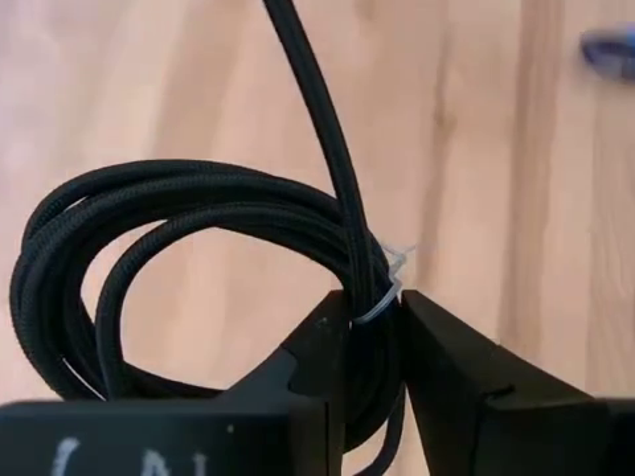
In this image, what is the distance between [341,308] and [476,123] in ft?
0.693

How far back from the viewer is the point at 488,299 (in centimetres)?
23.8

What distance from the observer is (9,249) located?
0.296 metres

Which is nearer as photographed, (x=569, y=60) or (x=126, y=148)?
(x=569, y=60)

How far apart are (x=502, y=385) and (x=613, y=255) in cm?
22.2

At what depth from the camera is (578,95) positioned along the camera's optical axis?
0.255 metres

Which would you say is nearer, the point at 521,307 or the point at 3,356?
the point at 521,307

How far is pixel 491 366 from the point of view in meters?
0.064

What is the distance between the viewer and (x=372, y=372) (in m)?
0.098

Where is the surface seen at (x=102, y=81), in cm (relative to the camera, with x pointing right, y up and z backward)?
(-15.5, 11.3, -31.5)

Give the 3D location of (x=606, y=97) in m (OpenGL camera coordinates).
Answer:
(0.175, 0.085, -0.252)

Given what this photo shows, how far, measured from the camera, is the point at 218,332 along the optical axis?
0.260m

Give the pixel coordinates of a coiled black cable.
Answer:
(172, 251)

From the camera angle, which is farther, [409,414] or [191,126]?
[191,126]

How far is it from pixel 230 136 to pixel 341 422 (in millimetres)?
239

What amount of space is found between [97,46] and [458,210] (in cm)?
28.6

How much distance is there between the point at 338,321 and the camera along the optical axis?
8.5 centimetres

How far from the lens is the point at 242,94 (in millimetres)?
294
